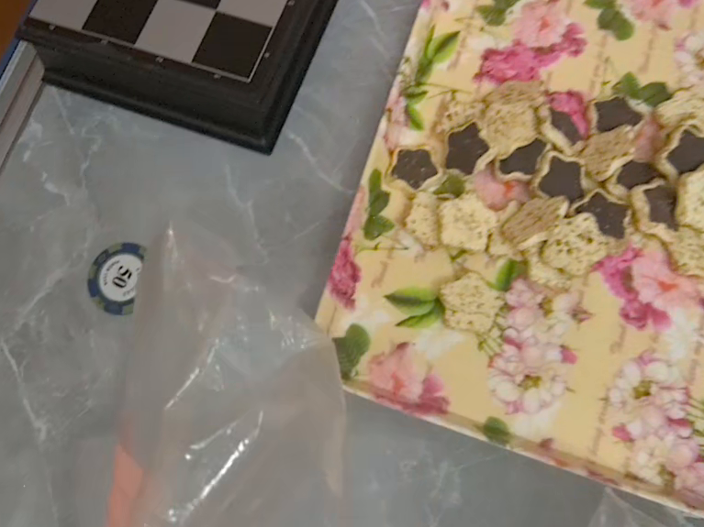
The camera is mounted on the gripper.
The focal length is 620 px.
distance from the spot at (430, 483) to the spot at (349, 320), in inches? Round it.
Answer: ~3 inches.
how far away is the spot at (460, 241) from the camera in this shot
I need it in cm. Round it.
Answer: ~32 centimeters.
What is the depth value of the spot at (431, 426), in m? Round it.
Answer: ~0.30 meters.
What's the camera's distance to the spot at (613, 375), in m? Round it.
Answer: ~0.31 meters.
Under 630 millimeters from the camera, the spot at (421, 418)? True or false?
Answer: True.
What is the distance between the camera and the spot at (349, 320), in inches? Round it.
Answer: ~12 inches.
